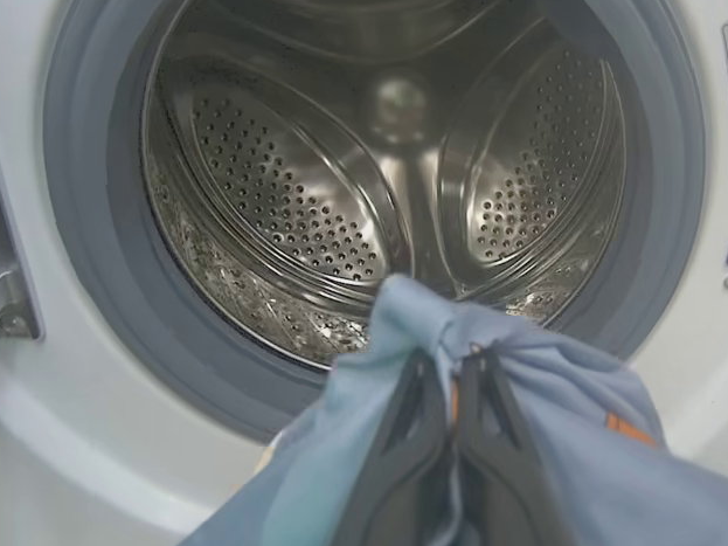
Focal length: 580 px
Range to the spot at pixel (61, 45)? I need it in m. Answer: 0.26 m
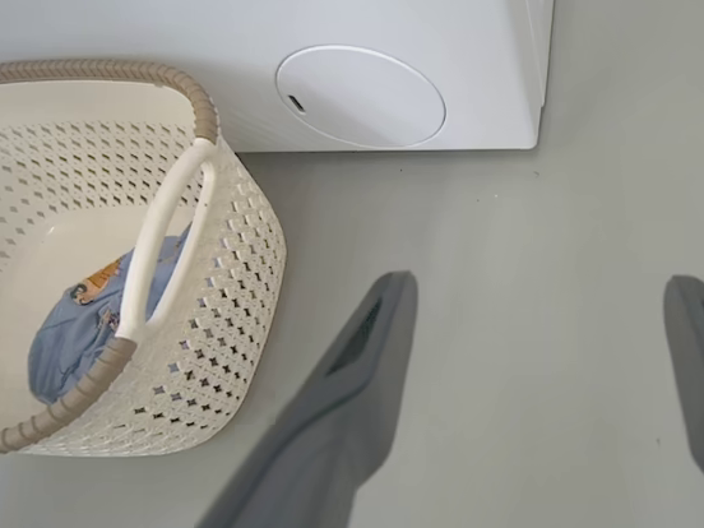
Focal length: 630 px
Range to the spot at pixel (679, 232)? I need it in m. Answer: 0.37 m
